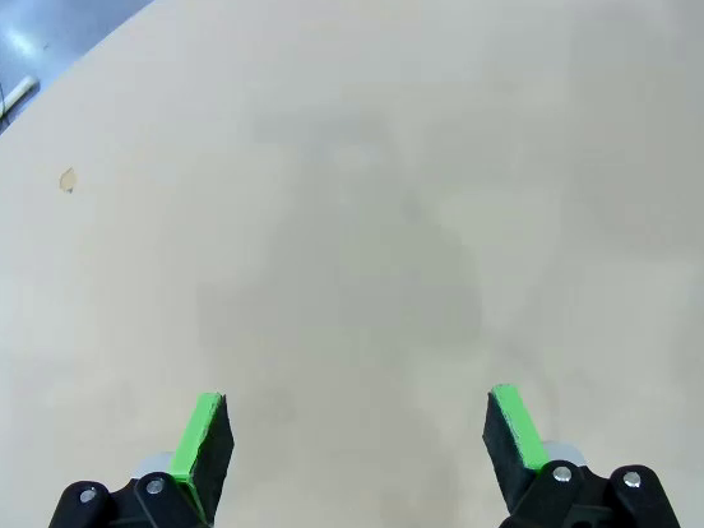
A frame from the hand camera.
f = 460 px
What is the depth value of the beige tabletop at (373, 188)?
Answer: 264 millimetres
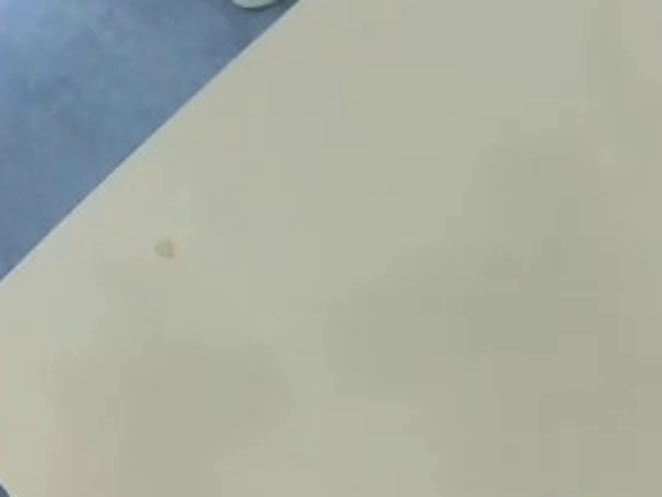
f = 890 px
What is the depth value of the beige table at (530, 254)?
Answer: 761 millimetres
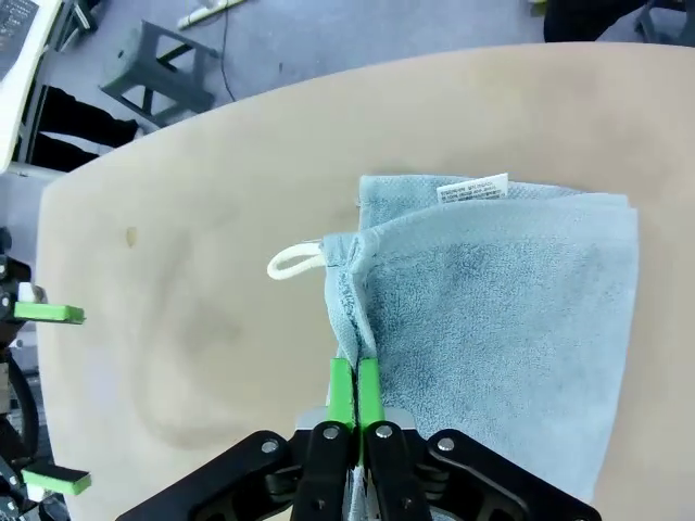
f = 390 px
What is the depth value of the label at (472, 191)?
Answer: 219 millimetres
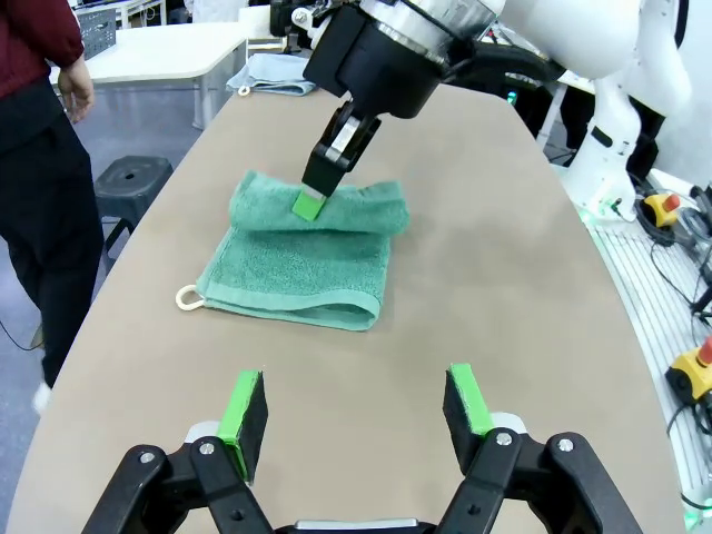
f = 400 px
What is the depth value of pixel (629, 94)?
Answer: 642 millimetres
